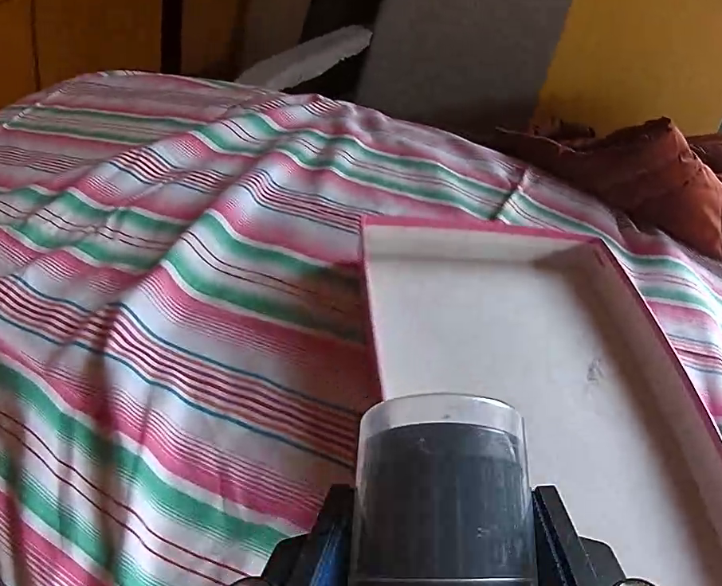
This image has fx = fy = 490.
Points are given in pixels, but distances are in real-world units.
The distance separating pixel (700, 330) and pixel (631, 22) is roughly 0.781 m.
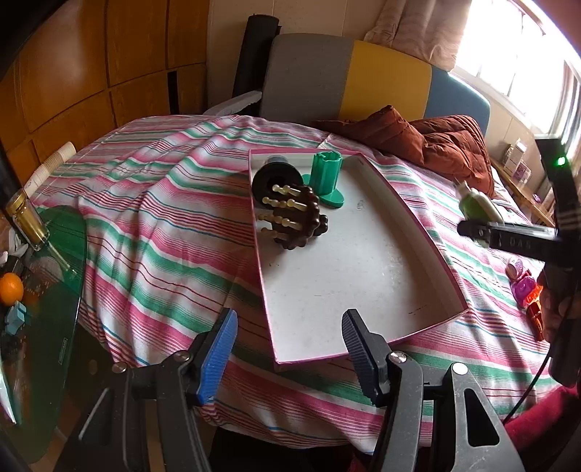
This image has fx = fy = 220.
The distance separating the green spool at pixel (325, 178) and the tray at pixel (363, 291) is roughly 0.147 m.
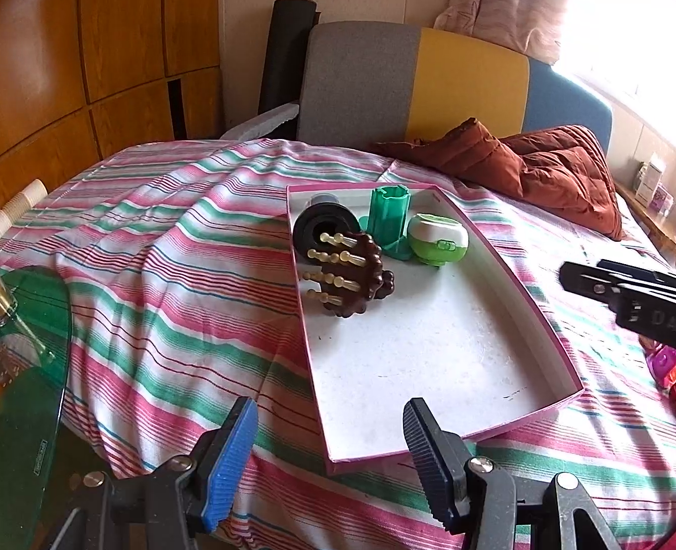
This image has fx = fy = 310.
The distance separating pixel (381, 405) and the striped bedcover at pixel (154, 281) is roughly 0.224 m.
